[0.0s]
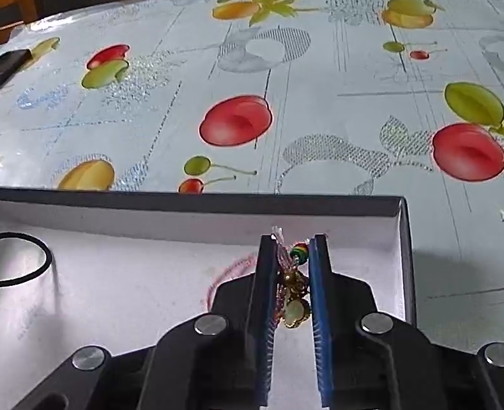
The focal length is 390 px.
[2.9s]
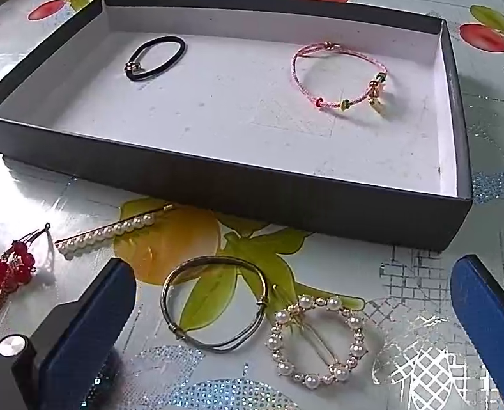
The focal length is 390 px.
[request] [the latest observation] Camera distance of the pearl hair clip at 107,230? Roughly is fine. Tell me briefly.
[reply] It's 195 mm away.
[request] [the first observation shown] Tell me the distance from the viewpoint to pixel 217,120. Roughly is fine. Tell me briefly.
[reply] That's 292 mm.
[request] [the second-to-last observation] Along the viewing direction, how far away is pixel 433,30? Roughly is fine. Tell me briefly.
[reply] Somewhere near 326 mm.
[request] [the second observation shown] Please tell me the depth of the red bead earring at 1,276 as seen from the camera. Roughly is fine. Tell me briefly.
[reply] Estimated at 177 mm.
